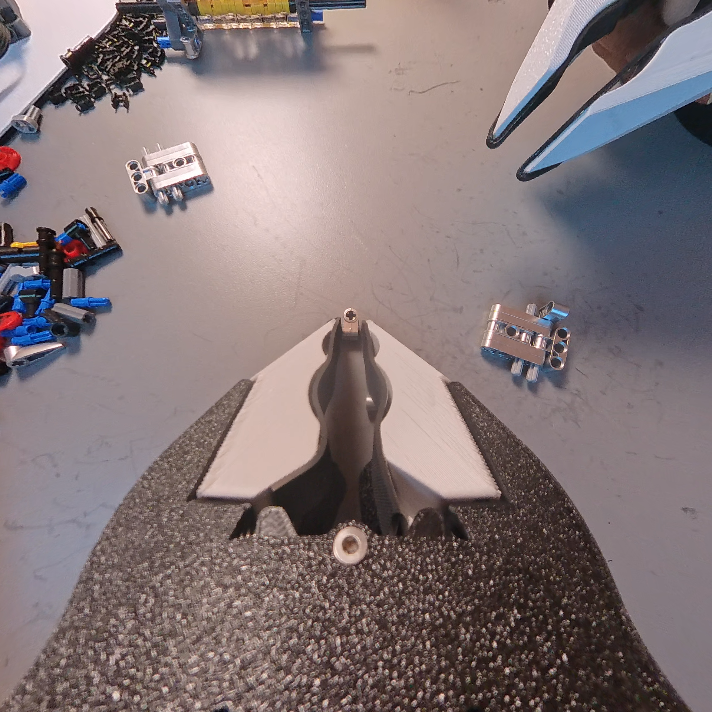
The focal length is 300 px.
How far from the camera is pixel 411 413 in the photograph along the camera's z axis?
84 millimetres

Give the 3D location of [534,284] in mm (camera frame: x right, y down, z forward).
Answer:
(97, -39, 163)

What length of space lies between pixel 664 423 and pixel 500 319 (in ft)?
0.31

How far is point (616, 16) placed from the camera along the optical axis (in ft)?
0.34

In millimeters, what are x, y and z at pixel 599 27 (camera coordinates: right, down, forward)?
(87, -117, 106)

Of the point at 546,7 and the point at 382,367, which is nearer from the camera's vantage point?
the point at 382,367

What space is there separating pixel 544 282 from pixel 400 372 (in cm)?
11.8

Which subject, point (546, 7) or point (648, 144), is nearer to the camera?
point (648, 144)

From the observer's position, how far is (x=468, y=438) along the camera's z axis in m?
0.08

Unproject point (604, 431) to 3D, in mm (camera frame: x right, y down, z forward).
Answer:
(121, 37, 146)

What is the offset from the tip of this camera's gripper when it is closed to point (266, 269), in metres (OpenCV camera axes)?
(-0.049, -0.033, 0.010)

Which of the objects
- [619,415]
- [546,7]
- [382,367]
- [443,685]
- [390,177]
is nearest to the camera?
[443,685]

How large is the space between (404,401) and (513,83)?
0.432 ft

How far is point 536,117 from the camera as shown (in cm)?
19.0

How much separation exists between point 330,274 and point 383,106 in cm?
12.1

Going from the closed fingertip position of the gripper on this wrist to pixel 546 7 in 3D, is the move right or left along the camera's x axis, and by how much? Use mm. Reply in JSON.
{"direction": "right", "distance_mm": 136}

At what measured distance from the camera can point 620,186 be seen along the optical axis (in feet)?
0.59

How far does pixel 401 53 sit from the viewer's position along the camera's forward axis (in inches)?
7.89

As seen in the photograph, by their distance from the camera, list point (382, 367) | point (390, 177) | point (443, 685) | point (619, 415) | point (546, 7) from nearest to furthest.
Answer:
point (443, 685) < point (382, 367) < point (619, 415) < point (390, 177) < point (546, 7)

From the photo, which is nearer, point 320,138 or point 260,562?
point 260,562

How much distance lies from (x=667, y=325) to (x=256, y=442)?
0.21 m

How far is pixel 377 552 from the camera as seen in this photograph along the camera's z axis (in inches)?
2.02

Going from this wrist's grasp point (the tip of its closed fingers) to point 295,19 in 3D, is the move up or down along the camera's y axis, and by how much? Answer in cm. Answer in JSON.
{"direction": "up", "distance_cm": 20.8}

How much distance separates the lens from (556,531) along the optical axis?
5.8 cm

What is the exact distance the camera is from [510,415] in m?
0.15

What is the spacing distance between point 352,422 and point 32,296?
0.17 meters

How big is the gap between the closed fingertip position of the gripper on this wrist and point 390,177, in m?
0.10
